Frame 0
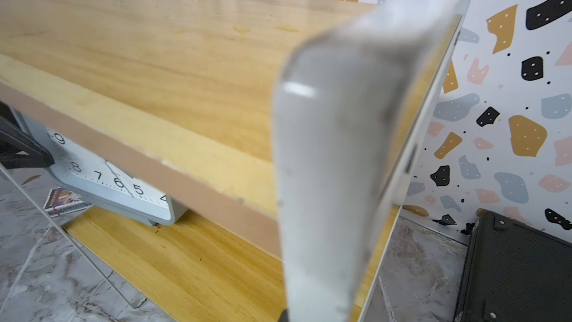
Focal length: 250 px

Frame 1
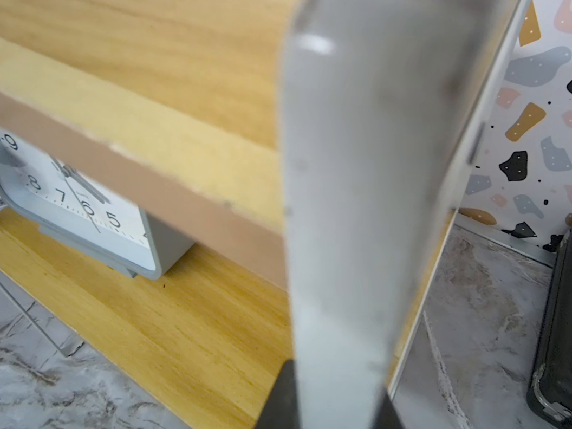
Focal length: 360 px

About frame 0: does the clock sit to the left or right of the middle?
left
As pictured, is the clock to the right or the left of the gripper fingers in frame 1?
left
